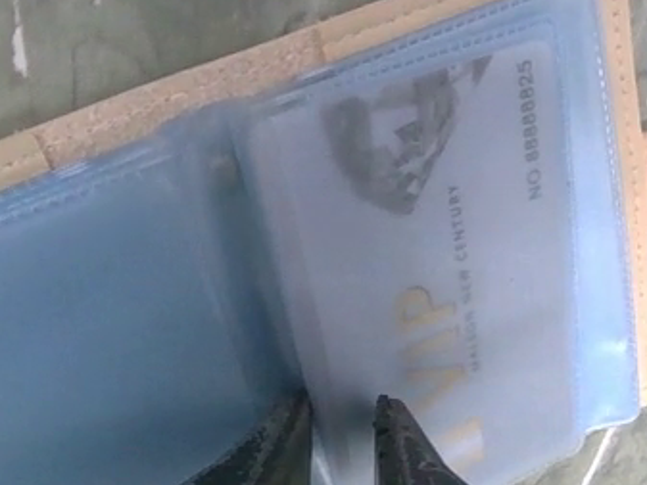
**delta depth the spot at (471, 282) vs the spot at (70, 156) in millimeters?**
Around 23 mm.

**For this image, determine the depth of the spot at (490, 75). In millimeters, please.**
Around 137 mm.

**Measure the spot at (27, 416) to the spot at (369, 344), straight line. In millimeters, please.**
Around 55 mm.

